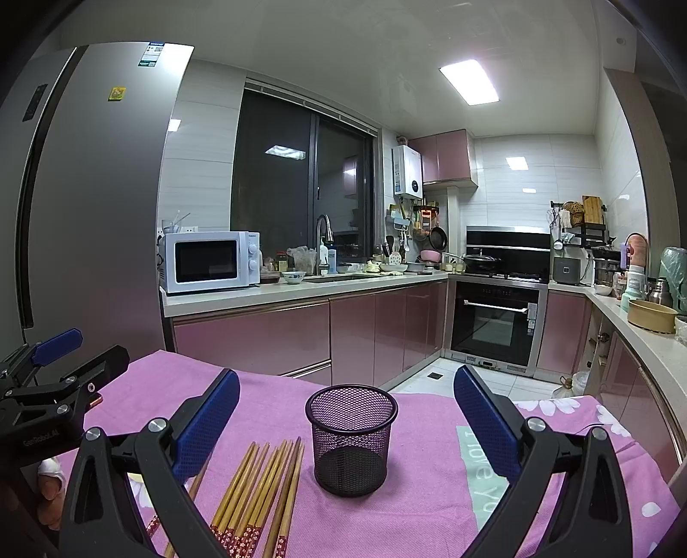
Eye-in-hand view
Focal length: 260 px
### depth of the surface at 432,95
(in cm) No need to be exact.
Looks like 153 centimetres.

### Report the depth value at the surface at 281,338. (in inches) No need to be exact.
Its depth is about 41 inches.

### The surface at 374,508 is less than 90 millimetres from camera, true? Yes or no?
No.

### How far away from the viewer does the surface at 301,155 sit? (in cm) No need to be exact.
I'd estimate 168 centimetres.

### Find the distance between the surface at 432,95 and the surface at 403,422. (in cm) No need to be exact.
It's about 221 centimetres.

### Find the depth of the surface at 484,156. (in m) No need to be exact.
I'd say 2.06 metres.

